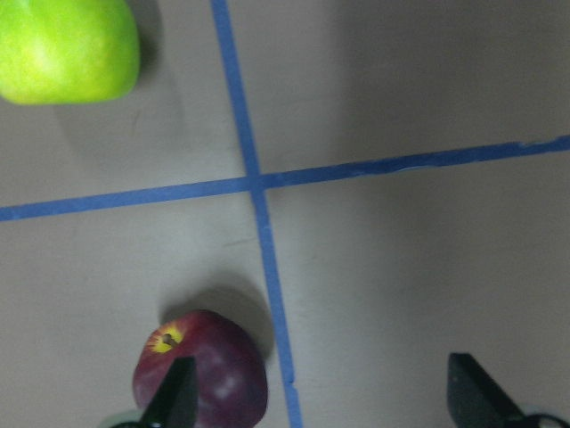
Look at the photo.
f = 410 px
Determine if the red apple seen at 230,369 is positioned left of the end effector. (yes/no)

Yes.

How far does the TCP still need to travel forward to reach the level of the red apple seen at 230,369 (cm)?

~9.1 cm.

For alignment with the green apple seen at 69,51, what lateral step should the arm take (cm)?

11.9 cm left.

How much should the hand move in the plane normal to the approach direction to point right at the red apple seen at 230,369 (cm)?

4.9 cm left, then 4.9 cm down.

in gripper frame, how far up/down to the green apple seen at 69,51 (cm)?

13.2 cm up.

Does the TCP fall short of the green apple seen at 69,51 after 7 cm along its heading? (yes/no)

No.

